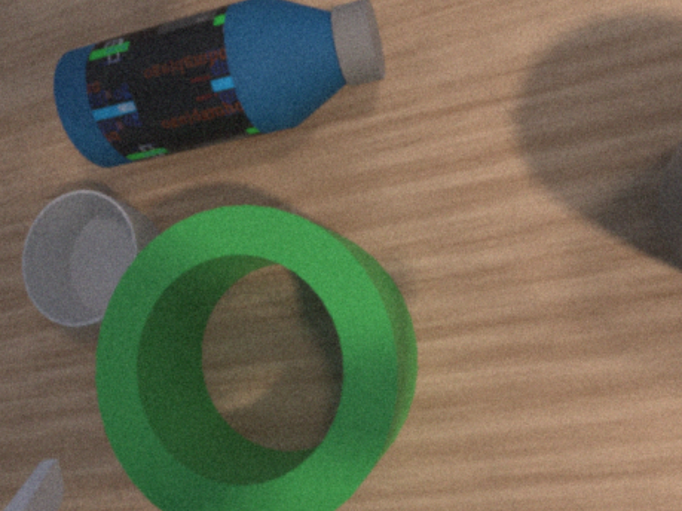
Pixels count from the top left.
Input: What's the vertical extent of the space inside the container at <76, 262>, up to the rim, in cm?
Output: 2.5
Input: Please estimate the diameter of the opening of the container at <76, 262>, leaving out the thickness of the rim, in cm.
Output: 5.5
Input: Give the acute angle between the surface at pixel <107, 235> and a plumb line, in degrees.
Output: 90
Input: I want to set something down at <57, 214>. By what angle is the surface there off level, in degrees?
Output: 85
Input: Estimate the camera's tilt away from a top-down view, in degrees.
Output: 15
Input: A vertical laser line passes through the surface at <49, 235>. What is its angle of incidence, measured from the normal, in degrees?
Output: 83
